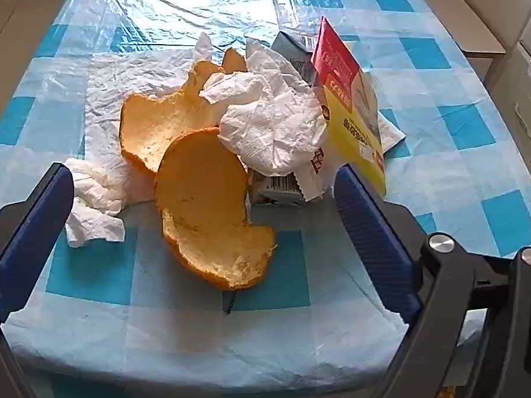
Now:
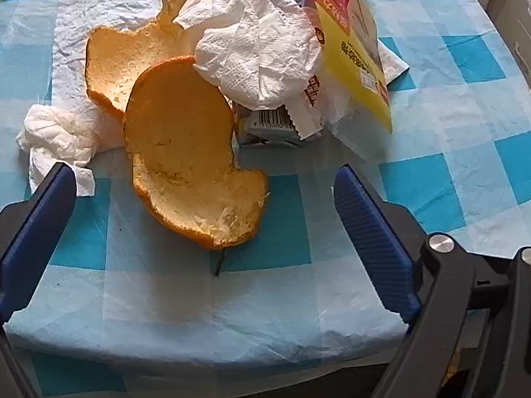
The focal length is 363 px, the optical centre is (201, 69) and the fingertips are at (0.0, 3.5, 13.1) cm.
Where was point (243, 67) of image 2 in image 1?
[260, 140]
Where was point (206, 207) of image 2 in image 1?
[221, 255]
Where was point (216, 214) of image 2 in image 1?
[230, 261]
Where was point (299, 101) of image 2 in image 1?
[305, 169]
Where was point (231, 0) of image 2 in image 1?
[252, 81]
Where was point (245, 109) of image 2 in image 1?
[259, 175]
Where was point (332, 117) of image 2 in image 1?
[333, 183]
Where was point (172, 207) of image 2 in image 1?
[193, 254]
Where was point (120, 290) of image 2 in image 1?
[142, 322]
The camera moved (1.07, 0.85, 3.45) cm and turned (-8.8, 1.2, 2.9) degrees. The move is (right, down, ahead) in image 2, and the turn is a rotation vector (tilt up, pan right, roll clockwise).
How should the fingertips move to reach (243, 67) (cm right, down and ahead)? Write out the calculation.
Same point in image 1: (260, 140)
Lens distortion: too large to triangulate
Estimated depth ≈ 18.1 cm
Right of the camera = (x - centre x) * depth / focal length = (243 - 201) * 18.1 / 363 = 2.1 cm
Down from the camera = (y - centre y) * depth / focal length = (67 - 69) * 18.1 / 363 = -0.1 cm
Offset = (right, down, depth) - fingertips = (2.1, -0.1, 18.1) - (0.0, 3.5, 13.1) = (2.1, -3.6, 5.0) cm
Is that point where the fingertips would close? no
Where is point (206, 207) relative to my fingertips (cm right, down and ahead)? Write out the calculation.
Same point in image 1: (221, 255)
Lens distortion: too large to triangulate
Estimated depth ≈ 18.1 cm
Right of the camera ≈ 0.2 cm
Down from the camera ≈ 7.3 cm
Offset = (right, down, depth) - fingertips = (0.2, 7.3, 18.1) - (0.0, 3.5, 13.1) = (0.2, 3.8, 5.0) cm
Is that point where the fingertips would close? no
